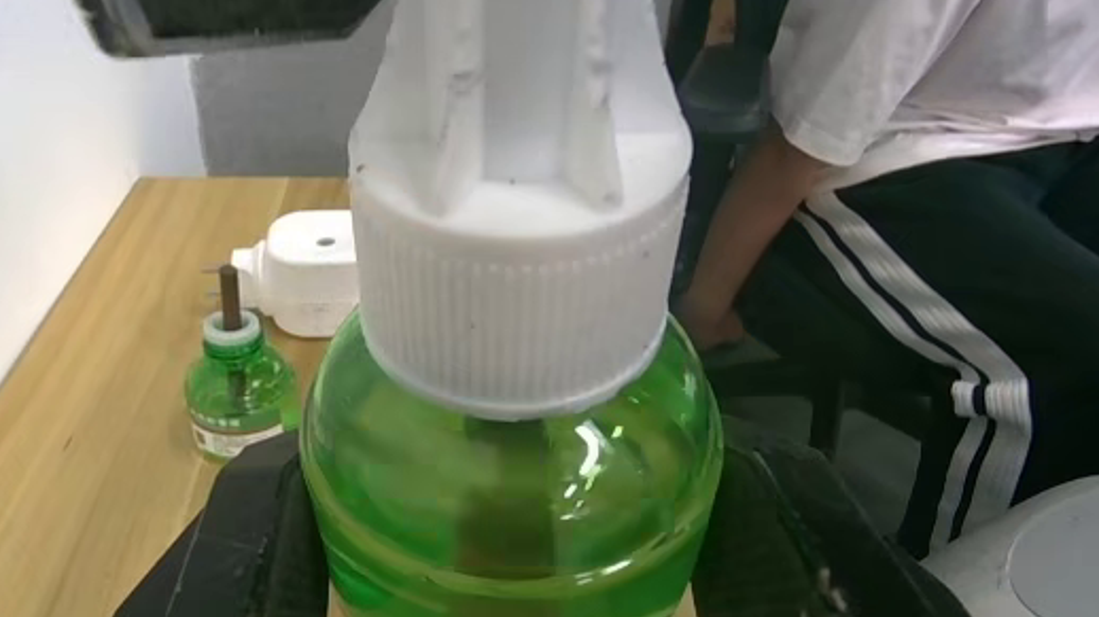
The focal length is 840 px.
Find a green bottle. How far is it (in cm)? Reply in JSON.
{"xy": [510, 560], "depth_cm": 7.0}
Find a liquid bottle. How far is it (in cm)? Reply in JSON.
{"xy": [510, 439], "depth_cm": 6.7}
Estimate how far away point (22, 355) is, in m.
0.441
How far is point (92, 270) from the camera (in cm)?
51.6
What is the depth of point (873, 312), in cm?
81.1
